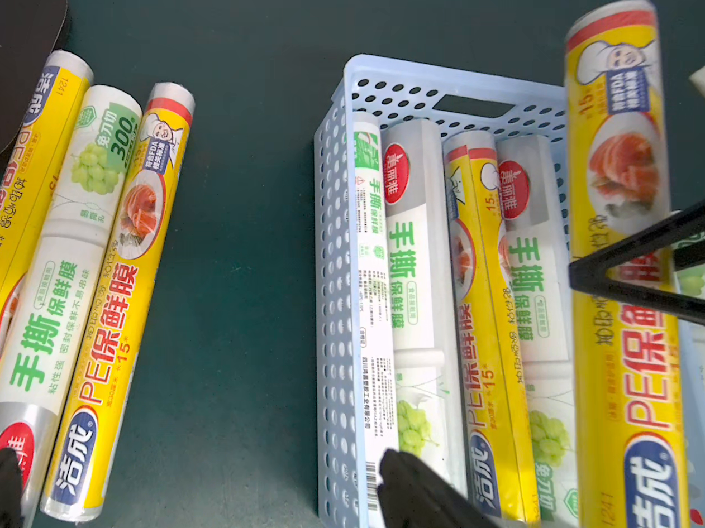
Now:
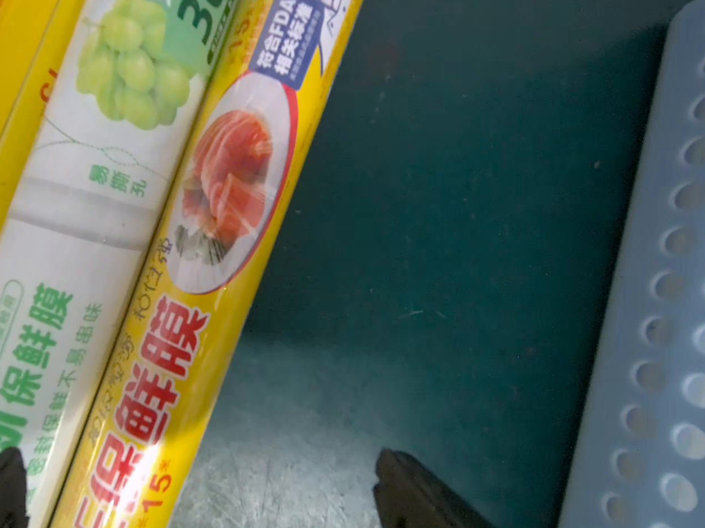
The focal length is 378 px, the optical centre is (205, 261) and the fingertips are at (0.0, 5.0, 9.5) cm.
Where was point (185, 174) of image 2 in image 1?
[120, 212]
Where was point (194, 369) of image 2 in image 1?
[135, 292]
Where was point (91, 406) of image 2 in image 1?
[88, 317]
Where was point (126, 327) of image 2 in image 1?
[100, 281]
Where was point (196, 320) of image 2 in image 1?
[133, 270]
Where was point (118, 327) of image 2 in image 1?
[97, 281]
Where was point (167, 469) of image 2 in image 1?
[127, 340]
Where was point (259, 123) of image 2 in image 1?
[149, 188]
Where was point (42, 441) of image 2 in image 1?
[66, 335]
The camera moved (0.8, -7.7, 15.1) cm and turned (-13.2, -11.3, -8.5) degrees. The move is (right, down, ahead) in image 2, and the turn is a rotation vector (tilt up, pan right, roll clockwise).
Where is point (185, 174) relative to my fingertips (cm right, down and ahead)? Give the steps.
Same point in image 1: (120, 212)
Lens distortion: small
Without the rotation = (120, 212) rotated by (13.2, 11.3, 8.5) degrees = (208, 114)
Parallax in y = 114 - 174 = -60 px
Pixels from centre = 114 - 261 = -147 px
Depth = (focal length · move down - pixels from centre · move ahead) / parallax = (378 · (-7.7) - (-147) · 15.1) / (-60) = (-2910.6 - (-2219.7)) / (-60) = -690.9 / (-60) = 11.5 cm
Right of the camera = (x - centre x) · depth / focal length = (185 - 205) · 11.5 / 378 = -0.6 cm
Down from the camera = (y - centre y) · depth / focal length = (174 - 261) · 11.5 / 378 = -2.6 cm
Offset = (right, down, depth) - fingertips = (-0.6, -2.6, 11.5) - (0.0, 5.0, 9.5) = (-0.6, -7.6, 2.0) cm
Is that point where the fingertips would close? no
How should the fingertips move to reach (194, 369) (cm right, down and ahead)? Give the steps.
Same point in image 1: (135, 292)
Lens distortion: small
Without the rotation = (135, 292) rotated by (13.2, 11.3, 8.5) degrees = (213, 200)
Parallax in y = 200 - 369 = -169 px
Pixels from centre = 200 - 261 = -61 px
Depth = (focal length · move down - pixels from centre · move ahead) / parallax = (378 · (-7.7) - (-61) · 15.1) / (-169) = (-2910.6 - (-921.1)) / (-169) = -1989.5 / (-169) = 11.8 cm
Right of the camera ≈ -0.4 cm
Down from the camera ≈ 3.2 cm
Offset = (right, down, depth) - fingertips = (-0.4, 3.2, 11.8) - (0.0, 5.0, 9.5) = (-0.4, -1.8, 2.3) cm
Is that point where the fingertips would close? no
